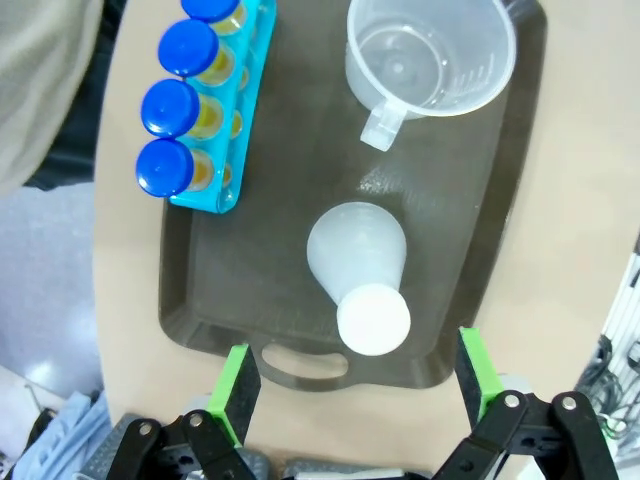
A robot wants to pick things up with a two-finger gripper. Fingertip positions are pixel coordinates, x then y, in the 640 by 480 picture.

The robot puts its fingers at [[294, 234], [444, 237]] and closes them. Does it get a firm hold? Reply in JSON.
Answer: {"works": false, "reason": "misses"}

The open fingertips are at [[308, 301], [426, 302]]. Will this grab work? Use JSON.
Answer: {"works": true}

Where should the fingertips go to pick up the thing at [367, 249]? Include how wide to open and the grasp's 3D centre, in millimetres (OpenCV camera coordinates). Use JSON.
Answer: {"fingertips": [[295, 284], [441, 284]], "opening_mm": 86, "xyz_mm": [27, 23, 207]}

